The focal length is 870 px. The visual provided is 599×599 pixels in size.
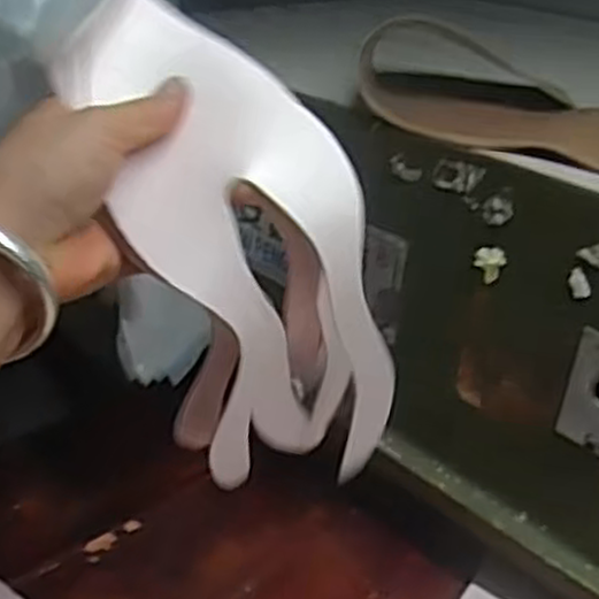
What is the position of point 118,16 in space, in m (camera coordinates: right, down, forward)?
(-0.080, -0.124, 0.385)

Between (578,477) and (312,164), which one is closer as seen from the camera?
(312,164)

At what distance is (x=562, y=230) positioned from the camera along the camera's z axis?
1.995ft

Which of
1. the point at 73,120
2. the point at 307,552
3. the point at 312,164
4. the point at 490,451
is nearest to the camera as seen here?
the point at 73,120

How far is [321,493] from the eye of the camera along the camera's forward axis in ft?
2.73

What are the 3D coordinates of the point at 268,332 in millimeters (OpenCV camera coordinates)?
(-14, 15, 386)

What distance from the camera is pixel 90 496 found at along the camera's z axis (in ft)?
2.70

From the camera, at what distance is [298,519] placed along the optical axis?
31.71 inches

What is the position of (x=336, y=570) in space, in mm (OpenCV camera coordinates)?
(32, 237, 757)

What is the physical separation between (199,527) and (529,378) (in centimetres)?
33.6

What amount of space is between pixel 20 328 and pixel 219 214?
0.10 meters

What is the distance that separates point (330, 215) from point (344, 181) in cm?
1.6

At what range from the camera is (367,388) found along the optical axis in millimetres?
424

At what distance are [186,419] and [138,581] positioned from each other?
38.6 centimetres

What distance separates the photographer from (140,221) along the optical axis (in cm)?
35.3

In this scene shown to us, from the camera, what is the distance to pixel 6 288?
0.31 m

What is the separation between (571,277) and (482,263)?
0.07m

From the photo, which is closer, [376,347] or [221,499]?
[376,347]

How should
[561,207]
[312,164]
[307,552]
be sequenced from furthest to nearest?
[307,552], [561,207], [312,164]

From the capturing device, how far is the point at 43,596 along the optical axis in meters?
0.71

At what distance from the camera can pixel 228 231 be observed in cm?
36.7

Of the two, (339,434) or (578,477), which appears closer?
(578,477)

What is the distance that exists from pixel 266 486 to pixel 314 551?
0.09m
